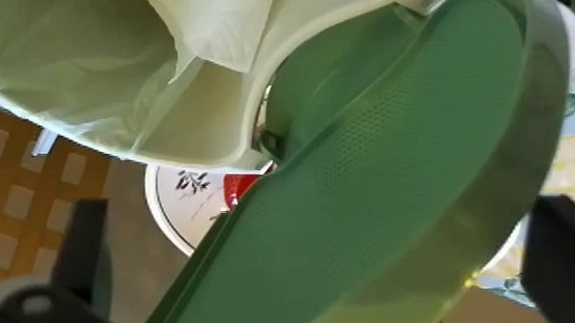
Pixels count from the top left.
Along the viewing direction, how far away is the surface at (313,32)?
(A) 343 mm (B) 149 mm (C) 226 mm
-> (A)
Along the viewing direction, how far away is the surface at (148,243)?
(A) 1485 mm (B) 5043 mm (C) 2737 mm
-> (A)
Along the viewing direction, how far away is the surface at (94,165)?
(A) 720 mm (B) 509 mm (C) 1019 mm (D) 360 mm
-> (C)
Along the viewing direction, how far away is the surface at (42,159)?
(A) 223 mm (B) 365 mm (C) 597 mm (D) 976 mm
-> (D)
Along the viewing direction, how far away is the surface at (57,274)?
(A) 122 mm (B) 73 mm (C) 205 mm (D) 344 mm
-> (A)
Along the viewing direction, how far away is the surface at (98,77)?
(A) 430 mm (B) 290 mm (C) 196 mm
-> (A)
